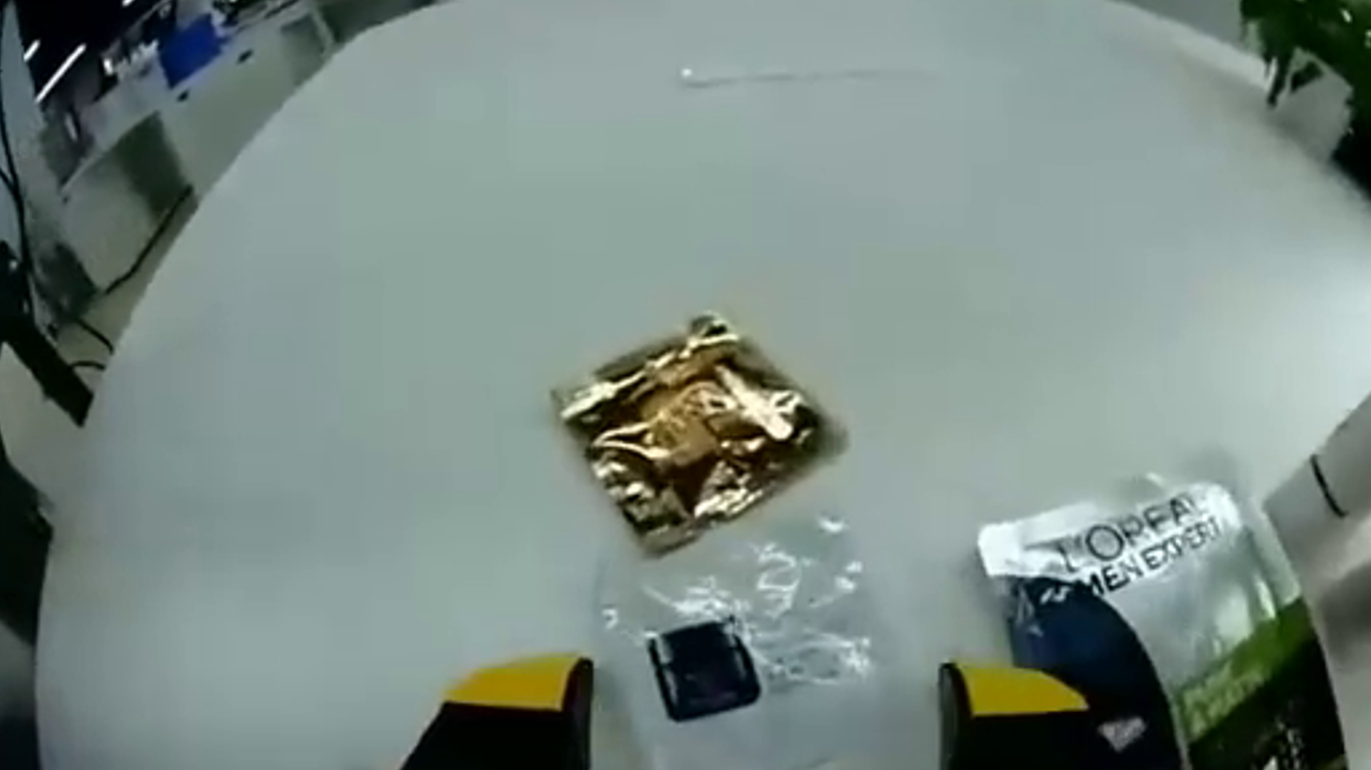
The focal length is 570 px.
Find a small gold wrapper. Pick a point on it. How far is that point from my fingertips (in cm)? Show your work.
Where the fingertips would meet: pixel (753, 630), depth ≈ 12.4 cm
Small gold wrapper: pixel (688, 426), depth ≈ 16.2 cm
Ahead = object depth - fingertip depth = 16.2 - 12.4 = 3.8 cm
Right of the fingertips ≈ -1.9 cm
Down from the fingertips ≈ -4.6 cm
Straight-line distance = √(ahead² + right² + down²) = √(3.8² + (-1.9)² + (-4.6)²) = 6.3 cm
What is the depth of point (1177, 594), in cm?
12.6
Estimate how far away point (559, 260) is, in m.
0.21
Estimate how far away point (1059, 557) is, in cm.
13.6
